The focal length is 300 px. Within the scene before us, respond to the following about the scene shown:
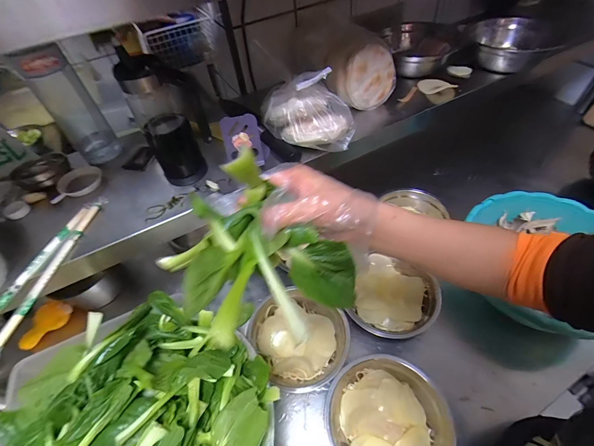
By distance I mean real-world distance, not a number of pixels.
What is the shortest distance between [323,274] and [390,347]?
15.58 inches

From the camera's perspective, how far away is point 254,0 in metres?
0.756

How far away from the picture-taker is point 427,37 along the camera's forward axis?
0.656 meters

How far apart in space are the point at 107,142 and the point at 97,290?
0.345 m

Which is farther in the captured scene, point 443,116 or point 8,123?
point 8,123

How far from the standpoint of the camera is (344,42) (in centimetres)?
58.7

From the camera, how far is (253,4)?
0.768m

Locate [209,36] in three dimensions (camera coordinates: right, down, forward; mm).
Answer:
(-218, -463, 735)

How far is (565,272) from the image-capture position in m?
0.288

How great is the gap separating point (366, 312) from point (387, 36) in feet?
2.049

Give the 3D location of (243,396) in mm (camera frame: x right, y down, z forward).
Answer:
(-62, 201, 345)

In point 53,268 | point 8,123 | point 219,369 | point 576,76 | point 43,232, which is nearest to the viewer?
point 219,369

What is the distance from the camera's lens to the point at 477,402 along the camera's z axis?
0.514 m

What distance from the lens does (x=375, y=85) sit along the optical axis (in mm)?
553

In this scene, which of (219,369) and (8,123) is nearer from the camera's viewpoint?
(219,369)

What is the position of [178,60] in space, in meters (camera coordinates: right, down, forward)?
(-0.266, -0.366, 0.665)

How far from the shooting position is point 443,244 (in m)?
0.322

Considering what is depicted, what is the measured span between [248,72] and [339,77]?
25.0 cm

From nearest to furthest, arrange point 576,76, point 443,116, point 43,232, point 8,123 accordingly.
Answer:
point 43,232, point 443,116, point 576,76, point 8,123

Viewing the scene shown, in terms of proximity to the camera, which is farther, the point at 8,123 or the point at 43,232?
the point at 8,123

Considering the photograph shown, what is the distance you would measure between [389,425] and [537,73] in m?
0.766

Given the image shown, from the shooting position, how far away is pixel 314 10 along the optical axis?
574 millimetres

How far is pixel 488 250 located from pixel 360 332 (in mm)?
347
